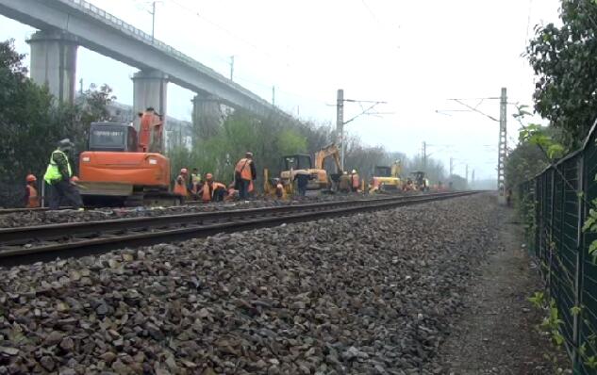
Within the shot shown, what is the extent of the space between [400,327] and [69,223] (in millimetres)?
5240

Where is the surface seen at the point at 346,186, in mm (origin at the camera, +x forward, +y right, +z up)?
(42438, 3322, 98)

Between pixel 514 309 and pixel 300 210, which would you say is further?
pixel 300 210

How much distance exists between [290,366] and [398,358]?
51.2 inches

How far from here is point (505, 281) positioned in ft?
33.6

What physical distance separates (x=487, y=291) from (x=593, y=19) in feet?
13.8

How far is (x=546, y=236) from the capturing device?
8367 mm

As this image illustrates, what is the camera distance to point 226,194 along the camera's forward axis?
27.9m

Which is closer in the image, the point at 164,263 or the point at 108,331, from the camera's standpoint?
the point at 108,331

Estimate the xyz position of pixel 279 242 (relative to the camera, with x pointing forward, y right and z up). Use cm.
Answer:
(846, -26, -76)

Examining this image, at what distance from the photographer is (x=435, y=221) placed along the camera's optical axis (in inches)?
645

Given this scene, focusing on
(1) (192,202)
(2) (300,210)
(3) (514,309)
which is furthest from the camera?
(1) (192,202)

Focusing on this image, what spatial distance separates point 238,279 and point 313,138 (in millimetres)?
56807

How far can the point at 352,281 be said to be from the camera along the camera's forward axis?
298 inches

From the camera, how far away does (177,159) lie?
3881 cm

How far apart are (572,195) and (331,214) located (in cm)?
1015

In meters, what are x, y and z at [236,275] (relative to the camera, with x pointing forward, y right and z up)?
(6.20, -0.63, -0.89)

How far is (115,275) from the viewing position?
5250 millimetres

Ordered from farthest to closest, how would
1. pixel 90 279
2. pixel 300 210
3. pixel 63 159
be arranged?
pixel 300 210 → pixel 63 159 → pixel 90 279

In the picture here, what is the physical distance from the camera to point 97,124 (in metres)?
18.9

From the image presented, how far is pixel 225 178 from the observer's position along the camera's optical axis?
40844mm

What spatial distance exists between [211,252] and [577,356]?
12.3ft

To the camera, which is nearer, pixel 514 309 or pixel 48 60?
pixel 514 309
